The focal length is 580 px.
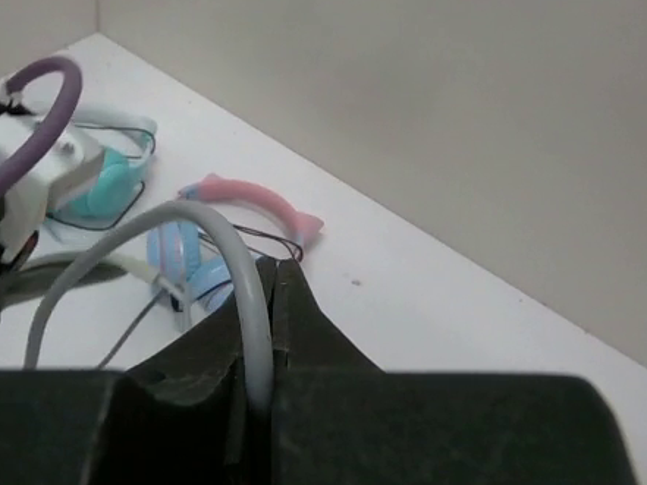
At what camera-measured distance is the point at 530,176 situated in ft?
2.23

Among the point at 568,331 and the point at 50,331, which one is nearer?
the point at 50,331

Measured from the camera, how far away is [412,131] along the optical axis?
2.366 feet

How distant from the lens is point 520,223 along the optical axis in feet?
2.39

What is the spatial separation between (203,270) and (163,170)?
0.717ft

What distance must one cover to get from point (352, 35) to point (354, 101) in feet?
0.29

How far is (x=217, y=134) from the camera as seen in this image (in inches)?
32.34

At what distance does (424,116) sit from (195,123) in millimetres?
333

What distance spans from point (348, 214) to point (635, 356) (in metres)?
0.41

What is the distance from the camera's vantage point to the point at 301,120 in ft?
2.63

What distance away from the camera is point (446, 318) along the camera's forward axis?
0.73 m

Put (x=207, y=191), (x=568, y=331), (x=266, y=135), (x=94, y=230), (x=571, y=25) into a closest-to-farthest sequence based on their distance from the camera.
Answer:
(x=571, y=25) → (x=94, y=230) → (x=207, y=191) → (x=568, y=331) → (x=266, y=135)

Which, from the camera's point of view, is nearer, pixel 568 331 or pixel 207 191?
pixel 207 191

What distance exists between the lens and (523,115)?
63.7 centimetres

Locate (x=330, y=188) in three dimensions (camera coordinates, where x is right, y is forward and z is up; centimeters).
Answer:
(1.0, 81.7, 7.8)

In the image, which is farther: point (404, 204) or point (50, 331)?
point (404, 204)

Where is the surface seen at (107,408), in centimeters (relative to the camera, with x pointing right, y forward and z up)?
(-1.2, 3.3, -0.9)

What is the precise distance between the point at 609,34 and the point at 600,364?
0.42 meters

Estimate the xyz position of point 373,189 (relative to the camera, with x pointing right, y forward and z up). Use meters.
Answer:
(0.070, 0.816, 0.076)

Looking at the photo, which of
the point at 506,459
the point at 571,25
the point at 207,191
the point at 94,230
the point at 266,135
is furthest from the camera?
the point at 266,135

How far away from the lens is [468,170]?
2.357ft

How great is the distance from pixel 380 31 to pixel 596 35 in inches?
9.01

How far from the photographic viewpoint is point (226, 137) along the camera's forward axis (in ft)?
2.70
